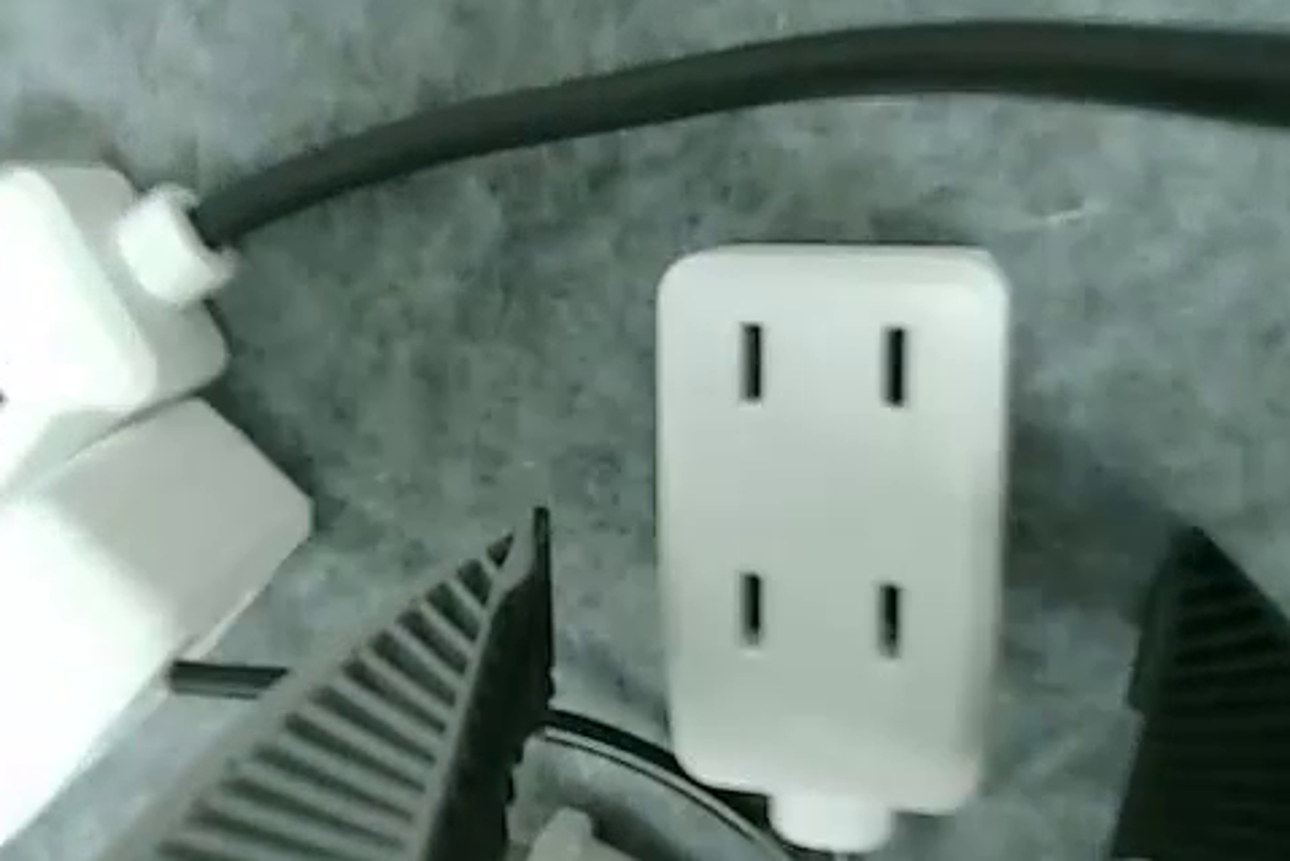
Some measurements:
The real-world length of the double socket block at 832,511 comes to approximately 5.7 cm.
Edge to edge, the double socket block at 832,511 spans 3.1 cm.
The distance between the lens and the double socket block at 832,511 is 10.6 cm.
